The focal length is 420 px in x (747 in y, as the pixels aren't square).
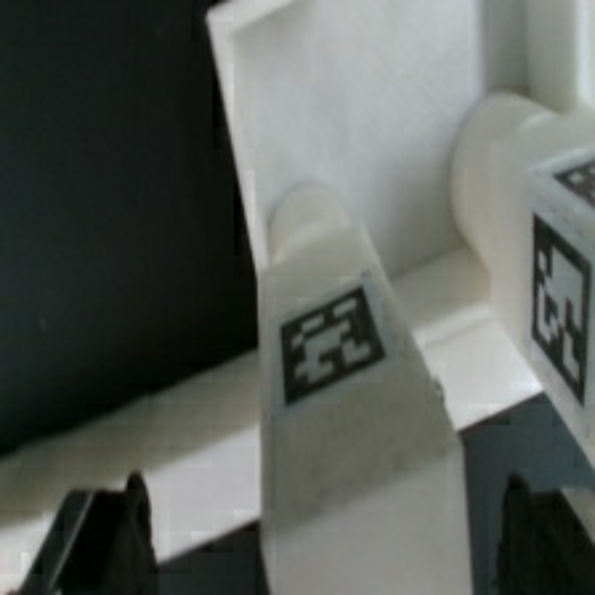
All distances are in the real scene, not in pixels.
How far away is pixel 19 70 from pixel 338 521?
0.128m

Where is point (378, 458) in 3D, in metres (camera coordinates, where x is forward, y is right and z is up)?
(0.069, 0.013, -0.015)

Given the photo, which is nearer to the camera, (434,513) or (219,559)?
(434,513)

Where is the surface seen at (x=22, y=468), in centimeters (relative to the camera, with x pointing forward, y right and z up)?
(15.1, -10.0, -3.6)

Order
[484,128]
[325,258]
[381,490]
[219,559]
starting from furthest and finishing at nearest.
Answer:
[219,559] → [484,128] → [325,258] → [381,490]

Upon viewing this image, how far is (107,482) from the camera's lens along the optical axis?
0.133 metres

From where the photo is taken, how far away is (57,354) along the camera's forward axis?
15.2 centimetres

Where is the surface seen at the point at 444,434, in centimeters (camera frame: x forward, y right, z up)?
(6.8, 2.3, -1.3)

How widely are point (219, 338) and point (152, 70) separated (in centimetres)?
5.7

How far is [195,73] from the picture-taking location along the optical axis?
0.136m

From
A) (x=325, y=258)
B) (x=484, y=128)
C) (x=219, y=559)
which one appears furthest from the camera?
(x=219, y=559)

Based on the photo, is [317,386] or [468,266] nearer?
[317,386]

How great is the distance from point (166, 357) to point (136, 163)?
4.1cm

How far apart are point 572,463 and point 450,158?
10.3 centimetres

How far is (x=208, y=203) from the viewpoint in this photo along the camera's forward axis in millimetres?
145

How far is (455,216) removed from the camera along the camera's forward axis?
153 millimetres

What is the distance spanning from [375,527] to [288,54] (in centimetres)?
9.6

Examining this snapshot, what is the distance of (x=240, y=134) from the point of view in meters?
0.115

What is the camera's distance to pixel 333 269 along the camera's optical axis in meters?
0.110

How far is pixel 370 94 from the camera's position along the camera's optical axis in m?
0.142

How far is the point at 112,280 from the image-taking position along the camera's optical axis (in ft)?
0.486

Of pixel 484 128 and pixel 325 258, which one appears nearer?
pixel 325 258

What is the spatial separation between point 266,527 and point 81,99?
108mm
